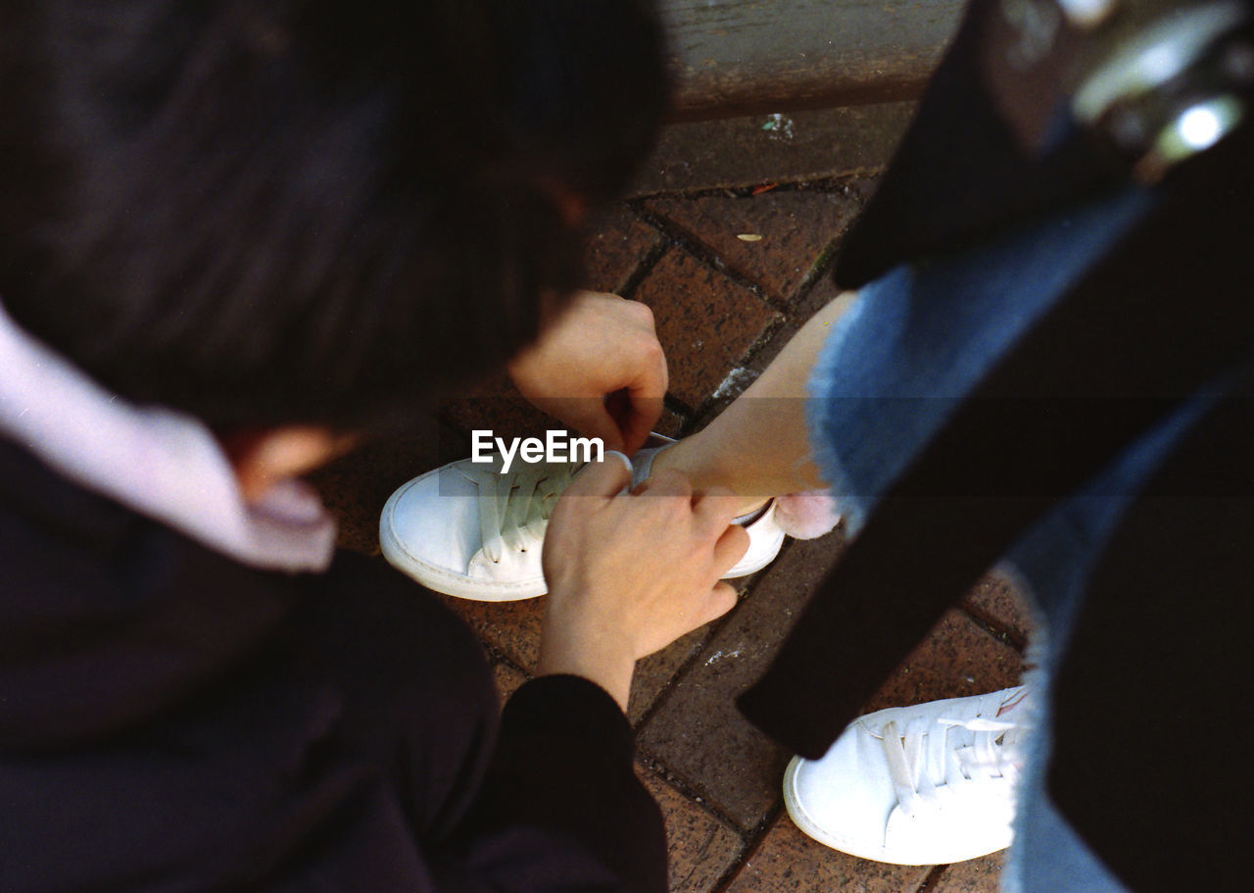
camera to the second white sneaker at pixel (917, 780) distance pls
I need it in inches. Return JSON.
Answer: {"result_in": 28.9}
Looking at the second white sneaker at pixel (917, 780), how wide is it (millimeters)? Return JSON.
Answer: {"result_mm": 99}
